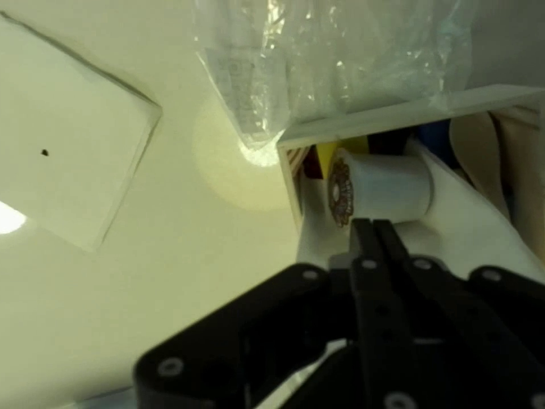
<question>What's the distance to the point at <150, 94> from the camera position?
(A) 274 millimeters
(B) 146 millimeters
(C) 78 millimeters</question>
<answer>(A)</answer>
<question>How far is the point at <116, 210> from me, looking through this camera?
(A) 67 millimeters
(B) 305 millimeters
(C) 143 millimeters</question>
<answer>(B)</answer>
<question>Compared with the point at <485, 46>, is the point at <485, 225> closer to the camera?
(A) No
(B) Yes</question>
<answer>(B)</answer>
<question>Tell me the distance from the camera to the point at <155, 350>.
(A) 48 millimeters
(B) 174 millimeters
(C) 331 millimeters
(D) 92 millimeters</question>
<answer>(D)</answer>
